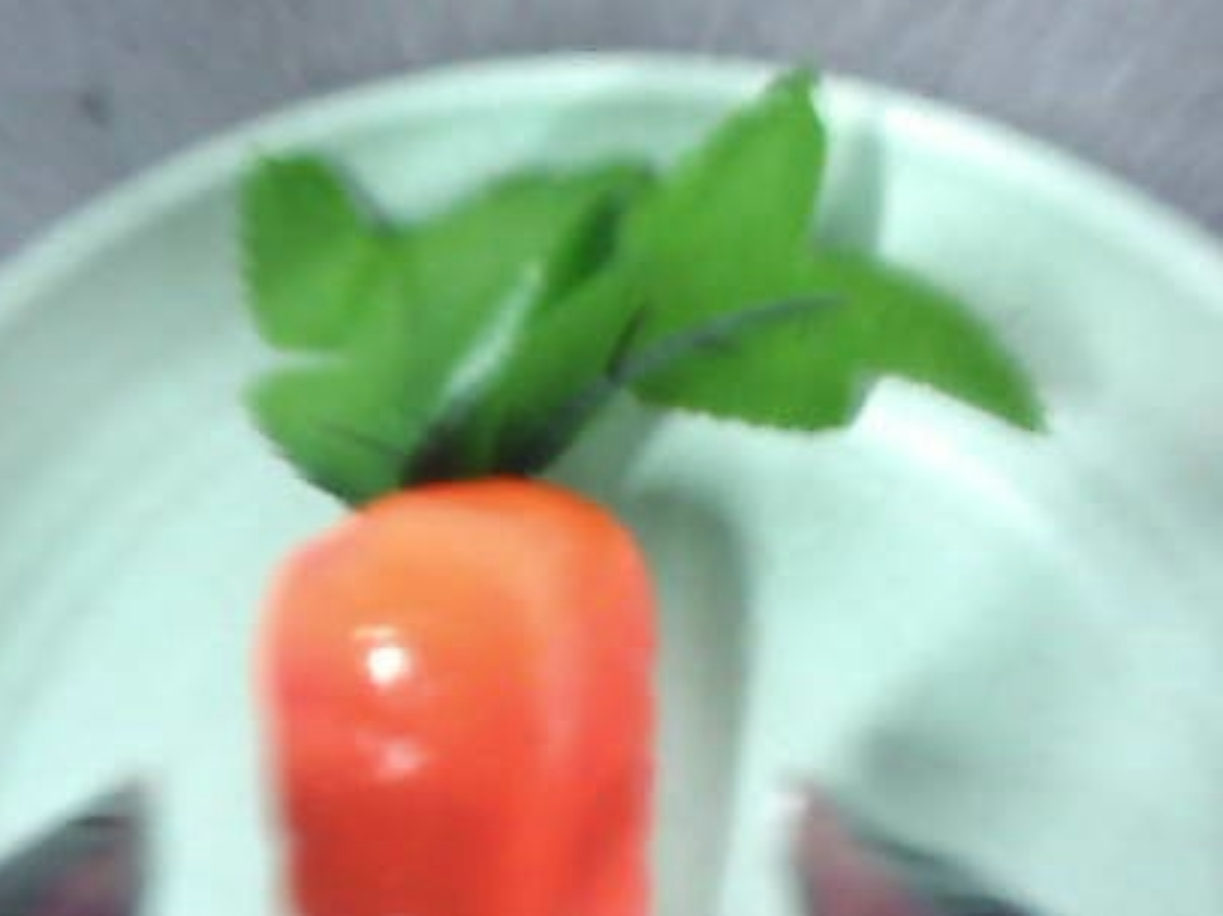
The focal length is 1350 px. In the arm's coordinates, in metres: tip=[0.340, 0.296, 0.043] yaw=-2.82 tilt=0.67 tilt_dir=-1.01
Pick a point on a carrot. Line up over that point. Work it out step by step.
Carrot: pixel (468, 827)
Going straight down, the gripper lands at: (474, 809)
Gap right in the picture ~ 0.001 m
Gap up in the picture ~ -0.003 m
Picture right, in the arm's axes = (cos(yaw), sin(yaw)) = (cos(-2.82), sin(-2.82)) = (-0.949, -0.316)
Picture up, in the arm's axes = (-sin(yaw), cos(yaw)) = (0.316, -0.949)
Move = gap right * picture right + gap up * picture up = 0.001 * (-0.949, -0.316) + (-0.003) * (0.316, -0.949) = (-0.002, 0.003) m
New position = tip + move = (0.340, 0.296) + (-0.002, 0.003) = (0.338, 0.299) m
Distance to move = sqrt((-0.002)**2 + 0.003**2) = 0.004 m
Lined up to begin with (within 0.02 m)? 0.004 < 0.02, so yes
